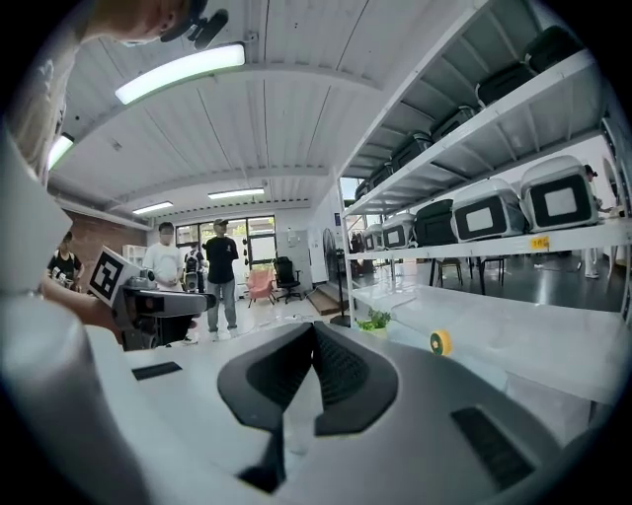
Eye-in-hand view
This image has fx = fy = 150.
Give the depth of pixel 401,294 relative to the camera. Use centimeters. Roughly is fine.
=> 111
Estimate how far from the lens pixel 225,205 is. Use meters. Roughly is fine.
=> 4.31
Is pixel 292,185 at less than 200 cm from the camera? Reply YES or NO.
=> NO
